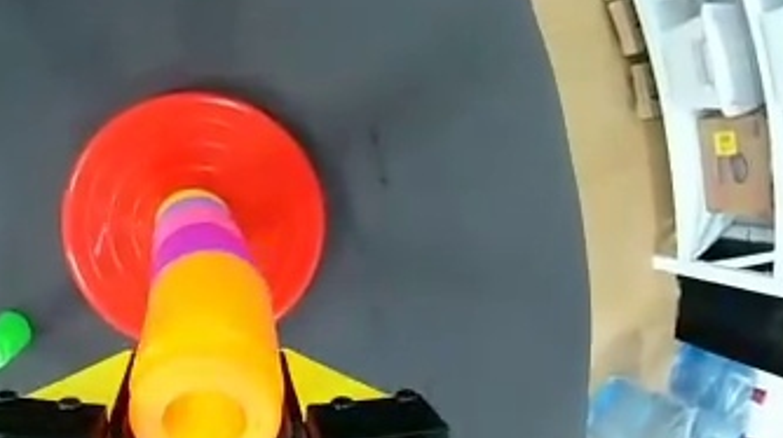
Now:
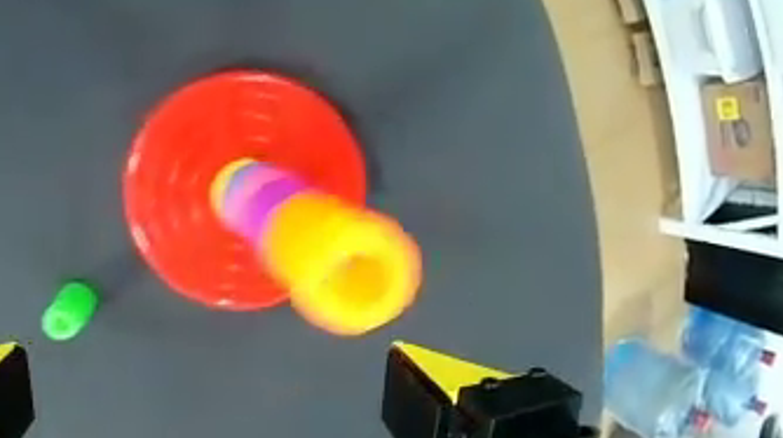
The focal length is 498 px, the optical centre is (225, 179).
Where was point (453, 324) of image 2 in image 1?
[423, 375]
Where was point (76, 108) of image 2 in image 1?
[18, 126]
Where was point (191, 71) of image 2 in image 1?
[140, 90]
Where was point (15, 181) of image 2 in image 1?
out of view
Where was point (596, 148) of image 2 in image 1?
[589, 182]
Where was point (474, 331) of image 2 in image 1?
[447, 383]
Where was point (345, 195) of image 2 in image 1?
[304, 233]
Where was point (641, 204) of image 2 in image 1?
[634, 240]
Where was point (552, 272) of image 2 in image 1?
[536, 321]
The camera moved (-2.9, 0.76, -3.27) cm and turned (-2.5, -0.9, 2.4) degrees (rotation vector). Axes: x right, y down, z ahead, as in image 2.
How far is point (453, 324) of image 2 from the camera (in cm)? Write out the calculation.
Match in image 1: (423, 375)
Lens distortion: too large to triangulate
Depth by eye ≈ 37.9 cm
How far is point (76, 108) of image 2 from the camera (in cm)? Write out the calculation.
Match in image 1: (18, 126)
Lens distortion: too large to triangulate
Depth by eye ≈ 35.4 cm
